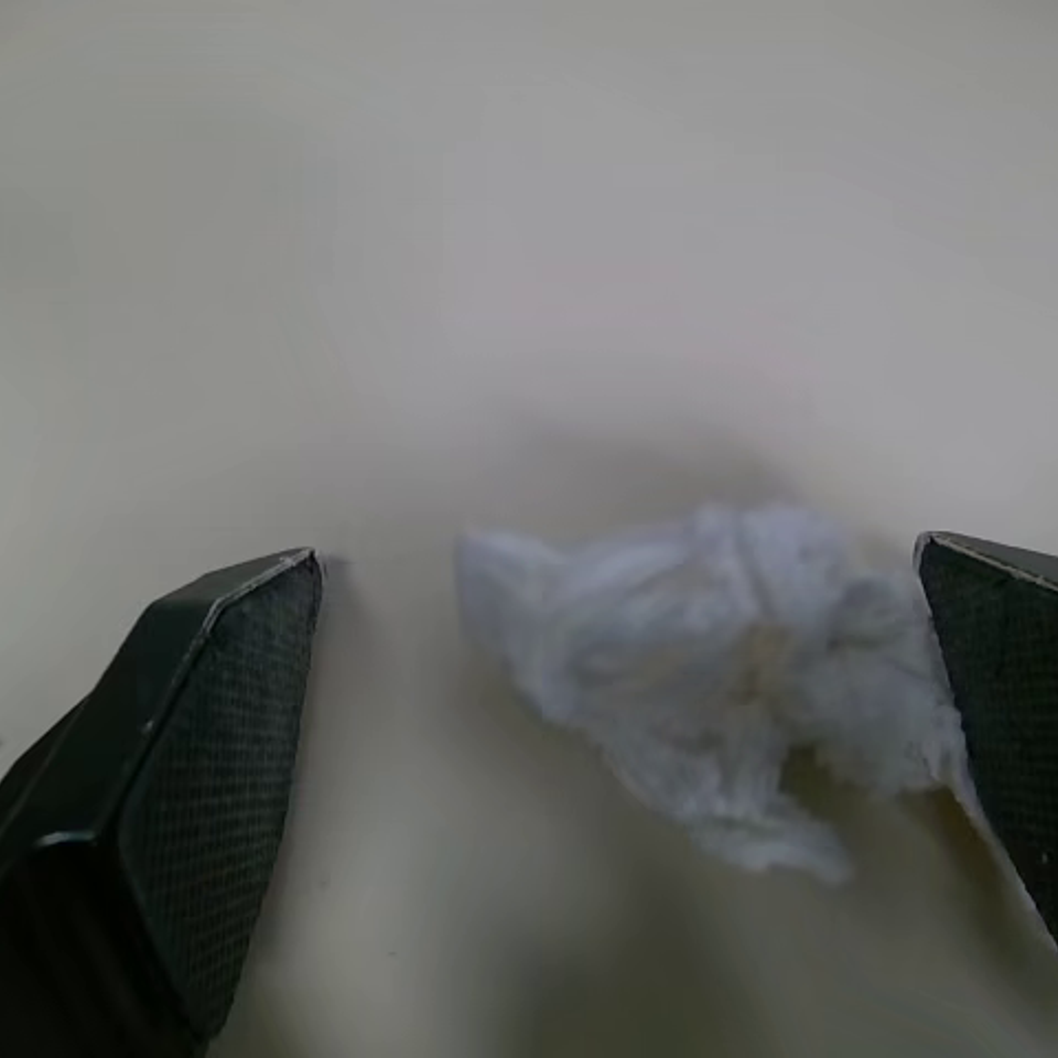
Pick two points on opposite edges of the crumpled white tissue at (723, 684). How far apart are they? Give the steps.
Physical size ≈ 3.6 cm
Opposite edges: (704, 507), (743, 866)
Size in the image = sqrt((743 - 704)^2 + (866 - 507)^2) = 361 px
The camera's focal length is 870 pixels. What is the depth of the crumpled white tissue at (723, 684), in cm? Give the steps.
Distance = focal length * physical size / size in the image = 870 * 3.6 / 361 = 8.7 cm
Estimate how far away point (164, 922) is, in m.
0.061
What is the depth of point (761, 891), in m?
0.086
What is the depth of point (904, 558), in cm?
11.1
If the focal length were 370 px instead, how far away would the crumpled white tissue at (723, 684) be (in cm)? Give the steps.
Distance = focal length * physical size / size in the image = 370 * 3.6 / 361 = 3.7 cm
